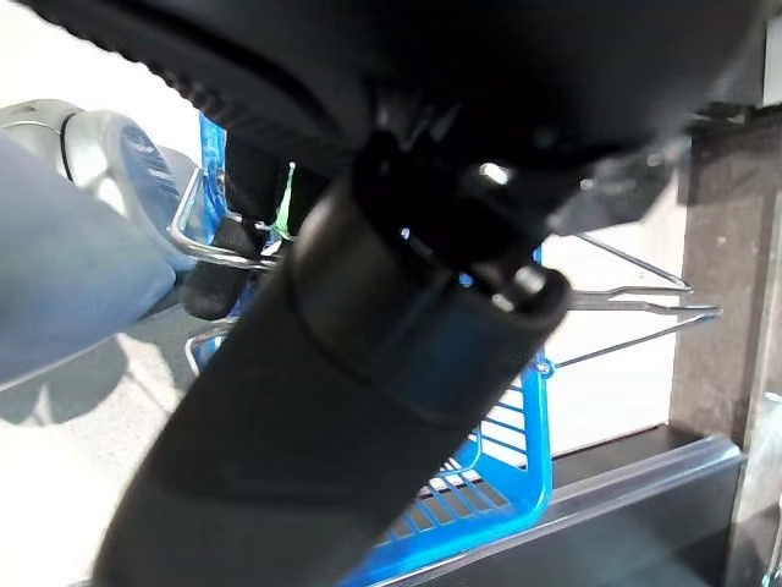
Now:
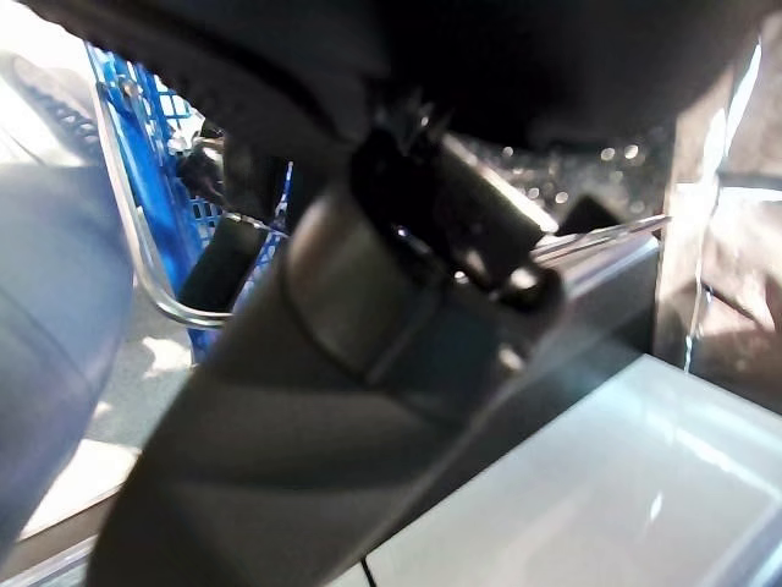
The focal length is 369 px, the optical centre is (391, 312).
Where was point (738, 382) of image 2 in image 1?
out of view
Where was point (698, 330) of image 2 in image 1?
[779, 569]
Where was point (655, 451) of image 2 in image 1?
out of view
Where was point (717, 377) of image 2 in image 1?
out of view
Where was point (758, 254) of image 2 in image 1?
out of view
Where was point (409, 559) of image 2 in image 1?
out of view
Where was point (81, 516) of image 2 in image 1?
out of view
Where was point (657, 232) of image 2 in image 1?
[741, 441]
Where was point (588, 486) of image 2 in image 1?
out of view
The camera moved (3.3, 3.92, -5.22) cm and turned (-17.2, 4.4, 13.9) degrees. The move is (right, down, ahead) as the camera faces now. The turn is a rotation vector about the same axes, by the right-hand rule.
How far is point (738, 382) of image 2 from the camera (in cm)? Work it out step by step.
Same point in image 1: out of view, so can't triangulate
Depth by eye: about 86.5 cm
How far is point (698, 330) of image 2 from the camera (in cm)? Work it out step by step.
Same point in image 1: (779, 569)
Lens distortion: too large to triangulate
Depth by eye: about 92.9 cm
